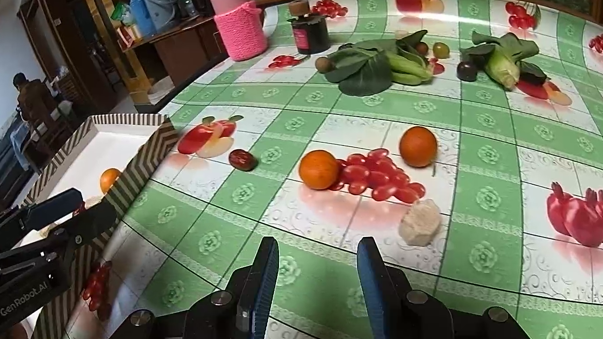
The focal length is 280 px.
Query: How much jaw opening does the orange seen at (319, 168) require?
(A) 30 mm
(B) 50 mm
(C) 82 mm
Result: A
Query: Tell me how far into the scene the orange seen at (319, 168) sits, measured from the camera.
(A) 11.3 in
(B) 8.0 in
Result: B
